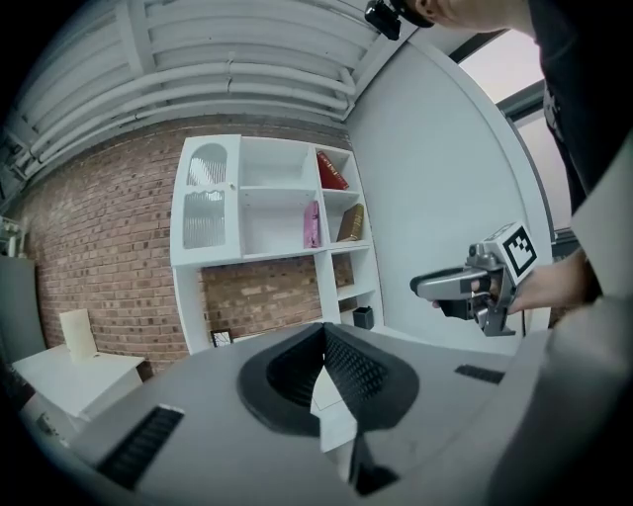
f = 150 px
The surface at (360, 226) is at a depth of 81.1cm.
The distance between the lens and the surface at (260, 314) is 85.2cm.
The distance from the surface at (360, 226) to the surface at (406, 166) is 60.4cm.
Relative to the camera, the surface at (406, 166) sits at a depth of 88.5cm.
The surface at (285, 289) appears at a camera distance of 93.2cm.
